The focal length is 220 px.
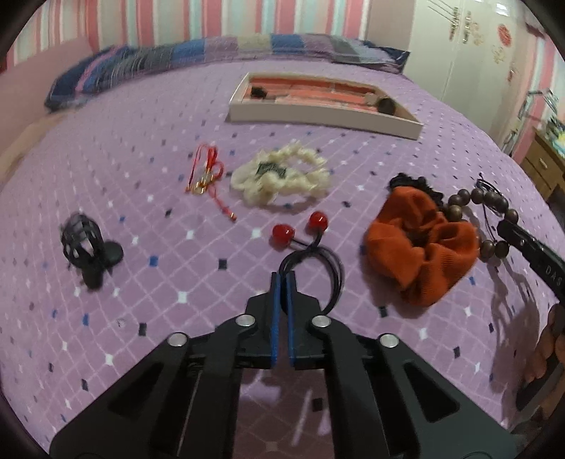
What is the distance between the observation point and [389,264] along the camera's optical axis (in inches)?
4.80

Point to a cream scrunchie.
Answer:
[283, 176]

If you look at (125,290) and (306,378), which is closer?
(306,378)

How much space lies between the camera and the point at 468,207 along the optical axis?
204 millimetres

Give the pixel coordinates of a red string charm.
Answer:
(207, 172)

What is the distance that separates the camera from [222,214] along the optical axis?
0.580 feet

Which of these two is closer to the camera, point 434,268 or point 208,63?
point 434,268

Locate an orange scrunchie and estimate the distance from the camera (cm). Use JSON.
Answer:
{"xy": [420, 250], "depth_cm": 11.8}

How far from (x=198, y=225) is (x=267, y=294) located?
0.10m

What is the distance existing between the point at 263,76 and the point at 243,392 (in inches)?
22.47

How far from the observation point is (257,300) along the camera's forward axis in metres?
0.10

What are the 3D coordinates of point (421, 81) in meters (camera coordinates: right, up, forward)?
(0.904, 0.933, 0.969)

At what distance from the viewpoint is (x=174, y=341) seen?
2.43 inches

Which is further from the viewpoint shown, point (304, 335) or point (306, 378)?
point (306, 378)

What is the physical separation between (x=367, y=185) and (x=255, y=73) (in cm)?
42.0

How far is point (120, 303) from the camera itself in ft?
0.38

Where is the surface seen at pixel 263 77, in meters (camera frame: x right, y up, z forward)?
(-0.046, 0.359, 0.442)

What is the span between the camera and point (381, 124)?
30.6 centimetres

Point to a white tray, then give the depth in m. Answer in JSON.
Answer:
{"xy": [318, 116], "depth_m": 0.304}

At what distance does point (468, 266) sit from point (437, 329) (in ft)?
0.17

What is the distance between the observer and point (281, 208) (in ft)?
0.61
